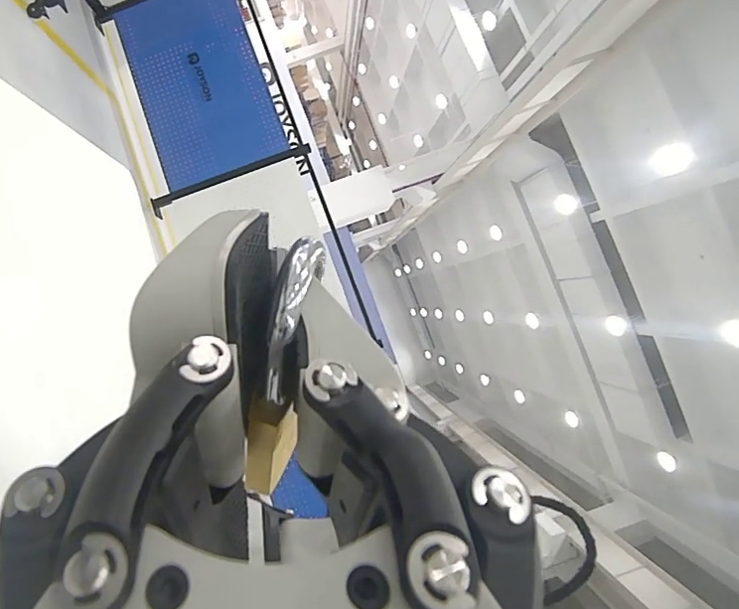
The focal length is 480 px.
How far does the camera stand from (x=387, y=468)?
8.0 cm

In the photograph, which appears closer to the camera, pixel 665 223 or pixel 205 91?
pixel 205 91

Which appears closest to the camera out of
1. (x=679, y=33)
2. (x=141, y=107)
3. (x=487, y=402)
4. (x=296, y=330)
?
(x=296, y=330)

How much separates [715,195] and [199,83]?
12.940 ft

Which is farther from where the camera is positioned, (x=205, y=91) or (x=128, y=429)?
(x=205, y=91)

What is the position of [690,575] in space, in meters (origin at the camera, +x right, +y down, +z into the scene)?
(2.903, 2.458, 4.864)

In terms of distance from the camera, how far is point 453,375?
7.30 meters

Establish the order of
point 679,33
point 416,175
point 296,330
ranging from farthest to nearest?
1. point 416,175
2. point 679,33
3. point 296,330

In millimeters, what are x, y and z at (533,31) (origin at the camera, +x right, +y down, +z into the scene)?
(1534, -2528, 4463)

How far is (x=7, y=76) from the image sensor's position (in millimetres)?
1532

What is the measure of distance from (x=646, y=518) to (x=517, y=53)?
488.3 centimetres

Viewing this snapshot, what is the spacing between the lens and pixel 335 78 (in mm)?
6153

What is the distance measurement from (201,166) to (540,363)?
4744 millimetres

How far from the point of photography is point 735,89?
3.61 metres

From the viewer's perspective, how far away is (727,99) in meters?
3.67

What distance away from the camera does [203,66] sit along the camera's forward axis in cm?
300.5

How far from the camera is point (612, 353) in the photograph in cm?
526.0

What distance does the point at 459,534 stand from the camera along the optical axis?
0.07 meters

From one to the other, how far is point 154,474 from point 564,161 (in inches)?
215.57

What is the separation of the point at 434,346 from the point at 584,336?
2.23m

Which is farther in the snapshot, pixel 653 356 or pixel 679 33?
pixel 653 356

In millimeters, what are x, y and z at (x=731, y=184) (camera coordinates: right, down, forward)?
(2661, -889, 3822)

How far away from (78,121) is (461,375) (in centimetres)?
617.7
